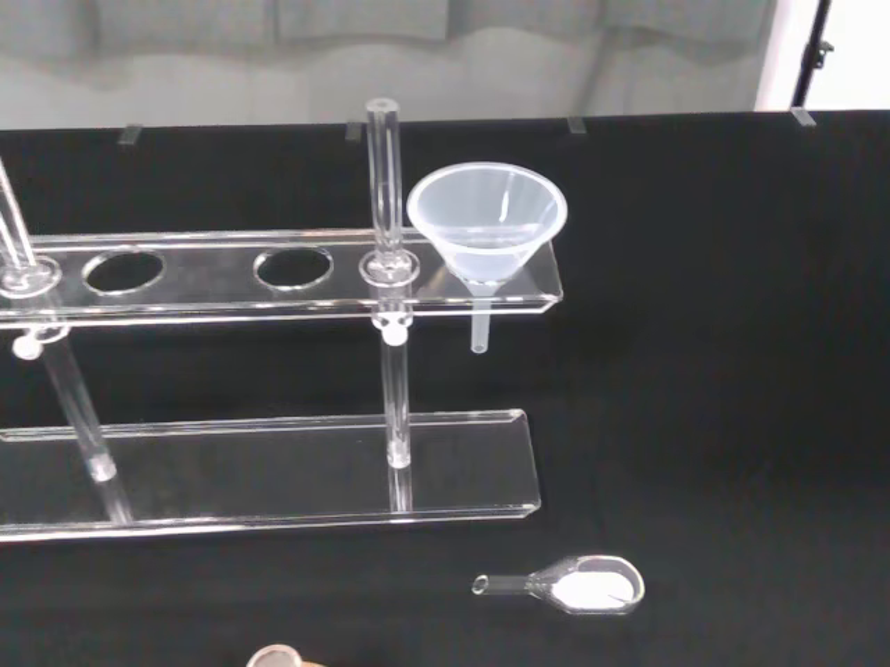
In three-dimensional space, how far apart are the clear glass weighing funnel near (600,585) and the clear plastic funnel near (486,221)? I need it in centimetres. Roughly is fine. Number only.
24
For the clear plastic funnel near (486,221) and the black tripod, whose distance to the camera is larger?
black tripod
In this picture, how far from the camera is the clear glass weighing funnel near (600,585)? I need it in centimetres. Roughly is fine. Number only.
54
